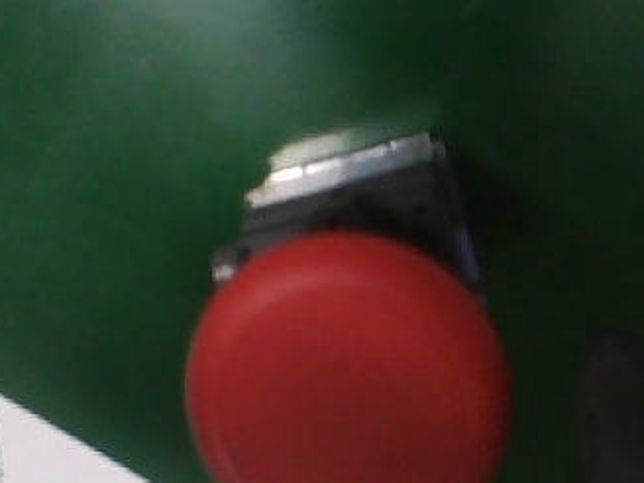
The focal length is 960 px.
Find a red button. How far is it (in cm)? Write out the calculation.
Location: (350, 374)
Opposite edges: (187, 393), (509, 393)
Apparent size = 509 - 187 = 322 px
Physical size: about 4.1 cm
Distance from the camera = focal length * physical size / apparent size = 960 * 4.1 / 322 = 12.2 cm
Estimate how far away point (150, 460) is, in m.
0.20
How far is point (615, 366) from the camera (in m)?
0.10
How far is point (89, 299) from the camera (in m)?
0.19
